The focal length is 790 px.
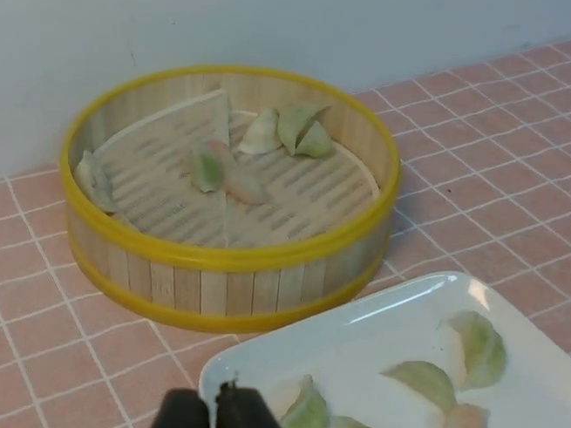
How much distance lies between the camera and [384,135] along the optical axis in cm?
64.0

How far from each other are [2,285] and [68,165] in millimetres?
102

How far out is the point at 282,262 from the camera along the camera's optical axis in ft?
1.697

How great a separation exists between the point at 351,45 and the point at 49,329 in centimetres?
41.8

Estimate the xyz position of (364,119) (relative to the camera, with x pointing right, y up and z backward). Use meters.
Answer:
(0.064, 0.077, -0.663)

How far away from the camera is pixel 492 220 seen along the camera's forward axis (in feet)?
2.208

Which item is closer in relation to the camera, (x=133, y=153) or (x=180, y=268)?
(x=180, y=268)

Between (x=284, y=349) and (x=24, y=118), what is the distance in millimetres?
304

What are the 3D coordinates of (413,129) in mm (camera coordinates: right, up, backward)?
(121, 80, -778)

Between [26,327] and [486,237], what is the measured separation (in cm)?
36.7

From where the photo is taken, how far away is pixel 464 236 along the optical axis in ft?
2.151

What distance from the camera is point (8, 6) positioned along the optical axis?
0.583 metres

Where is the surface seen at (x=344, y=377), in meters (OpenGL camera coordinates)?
(0.038, -0.107, -0.517)

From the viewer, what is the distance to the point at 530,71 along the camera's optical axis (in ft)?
2.907

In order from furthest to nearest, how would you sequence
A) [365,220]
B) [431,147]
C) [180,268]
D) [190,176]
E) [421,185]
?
[431,147] > [421,185] > [190,176] > [365,220] > [180,268]

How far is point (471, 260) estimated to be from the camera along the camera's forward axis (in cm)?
63.2

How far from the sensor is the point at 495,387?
0.523m

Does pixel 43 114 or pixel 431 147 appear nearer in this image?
pixel 43 114

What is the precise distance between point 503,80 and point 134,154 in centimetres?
41.7

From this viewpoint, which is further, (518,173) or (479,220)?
(518,173)

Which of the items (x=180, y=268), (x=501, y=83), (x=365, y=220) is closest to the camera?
(x=180, y=268)

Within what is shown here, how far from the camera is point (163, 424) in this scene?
10.0 centimetres

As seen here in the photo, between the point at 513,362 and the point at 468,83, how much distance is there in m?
0.394
